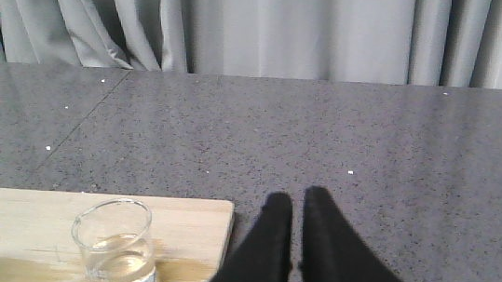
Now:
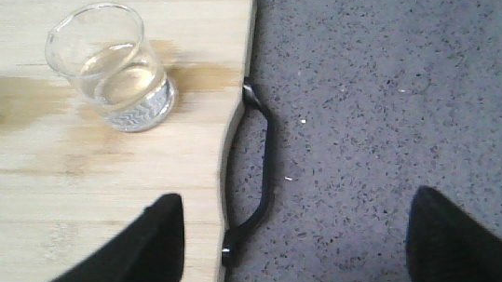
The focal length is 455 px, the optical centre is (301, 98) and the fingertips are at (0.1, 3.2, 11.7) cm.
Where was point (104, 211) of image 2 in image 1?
out of view
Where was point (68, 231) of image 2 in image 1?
out of view
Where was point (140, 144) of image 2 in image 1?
out of view
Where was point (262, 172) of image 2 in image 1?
out of view
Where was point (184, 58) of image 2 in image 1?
[170, 254]
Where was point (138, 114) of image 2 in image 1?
out of view
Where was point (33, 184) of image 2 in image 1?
out of view
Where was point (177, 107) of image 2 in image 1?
out of view
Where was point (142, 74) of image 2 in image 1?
[134, 261]
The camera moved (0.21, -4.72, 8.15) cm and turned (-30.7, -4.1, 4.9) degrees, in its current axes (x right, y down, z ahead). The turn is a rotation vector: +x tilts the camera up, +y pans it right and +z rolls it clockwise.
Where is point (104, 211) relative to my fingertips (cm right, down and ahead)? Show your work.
Match in image 1: out of view, so can't triangulate
Estimated depth ≈ 24.5 cm
Right of the camera = (x - centre x) · depth / focal length = (104 - 301) · 24.5 / 455 = -10.6 cm
Down from the camera = (y - centre y) · depth / focal length = (211 - 98) · 24.5 / 455 = 6.1 cm
From the fingertips = (right, down, depth) - fingertips = (-10.6, 6.1, 24.5) - (0.1, 3.2, 11.7) = (-10.7, 2.9, 12.8) cm
Between the fingers? no
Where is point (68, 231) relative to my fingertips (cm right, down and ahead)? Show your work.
Match in image 1: out of view, so can't triangulate
Estimated depth ≈ 24.1 cm
Right of the camera ≈ -12.2 cm
Down from the camera ≈ 6.9 cm
From the fingertips = (right, down, depth) - fingertips = (-12.2, 6.9, 24.1) - (0.1, 3.2, 11.7) = (-12.3, 3.7, 12.4) cm
Between the fingers? no
